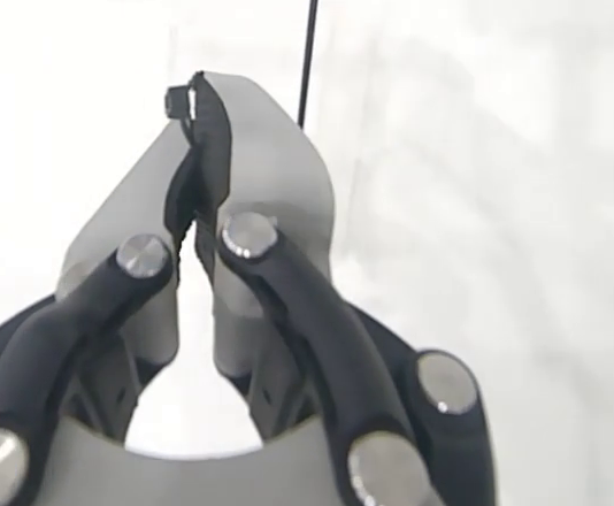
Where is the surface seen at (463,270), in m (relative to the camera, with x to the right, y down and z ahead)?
(0.051, 0.003, 0.194)

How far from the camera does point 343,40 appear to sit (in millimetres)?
183

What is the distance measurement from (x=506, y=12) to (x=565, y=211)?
6.4 centimetres

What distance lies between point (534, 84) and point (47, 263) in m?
0.237

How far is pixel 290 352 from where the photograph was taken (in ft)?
0.273

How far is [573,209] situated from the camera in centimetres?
17.7

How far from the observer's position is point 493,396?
7.93 inches

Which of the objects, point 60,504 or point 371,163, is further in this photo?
point 371,163

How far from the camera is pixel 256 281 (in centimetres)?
8.5

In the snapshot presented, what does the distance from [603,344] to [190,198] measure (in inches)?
5.53

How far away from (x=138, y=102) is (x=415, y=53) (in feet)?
0.396

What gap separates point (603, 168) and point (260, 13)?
0.404 ft

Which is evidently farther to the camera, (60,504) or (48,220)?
(48,220)

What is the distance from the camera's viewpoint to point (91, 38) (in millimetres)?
220

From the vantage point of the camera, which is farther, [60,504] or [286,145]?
[286,145]

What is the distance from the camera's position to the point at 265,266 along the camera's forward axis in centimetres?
8.5

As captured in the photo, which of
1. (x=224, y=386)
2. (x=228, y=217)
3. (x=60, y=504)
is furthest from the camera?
(x=224, y=386)

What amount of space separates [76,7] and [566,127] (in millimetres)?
208

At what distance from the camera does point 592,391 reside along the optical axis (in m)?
0.191

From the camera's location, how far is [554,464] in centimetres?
20.1

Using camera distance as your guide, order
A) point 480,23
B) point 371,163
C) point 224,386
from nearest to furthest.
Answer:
point 480,23 → point 371,163 → point 224,386

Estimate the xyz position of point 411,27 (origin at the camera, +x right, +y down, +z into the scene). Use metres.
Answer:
(0.037, -0.078, 0.175)

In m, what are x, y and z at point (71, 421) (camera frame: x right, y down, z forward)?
(-0.030, 0.021, 0.069)
